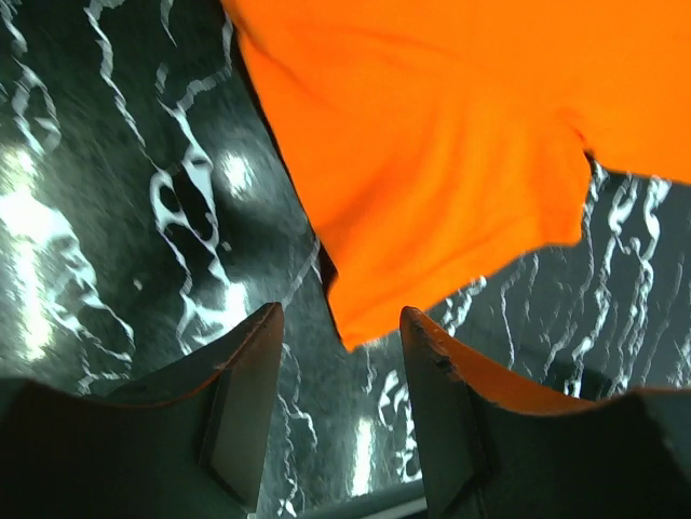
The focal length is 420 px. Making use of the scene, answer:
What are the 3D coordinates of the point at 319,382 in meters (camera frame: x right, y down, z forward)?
(-0.015, 0.064, 0.228)

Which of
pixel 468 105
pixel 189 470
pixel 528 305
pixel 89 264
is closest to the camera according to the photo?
pixel 189 470

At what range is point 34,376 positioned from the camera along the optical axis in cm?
16.8

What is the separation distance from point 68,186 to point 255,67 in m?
0.084

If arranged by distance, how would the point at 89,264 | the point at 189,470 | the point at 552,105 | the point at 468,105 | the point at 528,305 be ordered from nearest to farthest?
the point at 189,470 < the point at 89,264 < the point at 468,105 < the point at 552,105 < the point at 528,305

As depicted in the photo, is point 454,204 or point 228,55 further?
point 454,204

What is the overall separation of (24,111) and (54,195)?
1.16 inches

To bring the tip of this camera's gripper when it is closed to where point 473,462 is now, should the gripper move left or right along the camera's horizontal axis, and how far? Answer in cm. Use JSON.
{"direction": "right", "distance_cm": 2.3}

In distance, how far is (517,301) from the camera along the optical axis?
0.913 ft

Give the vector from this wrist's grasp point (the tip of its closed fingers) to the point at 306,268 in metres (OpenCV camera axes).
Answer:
(-0.018, -0.017, 0.058)

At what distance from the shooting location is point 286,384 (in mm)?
219

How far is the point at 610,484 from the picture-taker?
4.0 cm

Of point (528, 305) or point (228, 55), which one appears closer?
point (228, 55)

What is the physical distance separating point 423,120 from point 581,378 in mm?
256

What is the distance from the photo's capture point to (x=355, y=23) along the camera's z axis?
17.8cm

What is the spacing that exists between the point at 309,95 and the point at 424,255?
102 millimetres

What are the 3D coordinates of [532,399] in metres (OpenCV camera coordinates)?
(0.032, 0.023, 0.071)

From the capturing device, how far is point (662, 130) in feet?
0.963

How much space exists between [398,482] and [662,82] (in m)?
0.320

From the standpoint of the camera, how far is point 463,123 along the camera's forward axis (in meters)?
0.218

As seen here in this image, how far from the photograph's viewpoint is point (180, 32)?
0.159m

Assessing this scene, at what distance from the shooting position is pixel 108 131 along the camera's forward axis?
157mm

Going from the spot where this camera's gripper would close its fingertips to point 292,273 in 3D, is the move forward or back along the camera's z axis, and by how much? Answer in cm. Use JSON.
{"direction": "forward", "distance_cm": 5.5}

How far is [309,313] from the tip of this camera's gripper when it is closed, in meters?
0.068

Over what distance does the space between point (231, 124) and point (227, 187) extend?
0.026 metres

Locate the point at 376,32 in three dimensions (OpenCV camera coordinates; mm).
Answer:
(13, -101, 184)
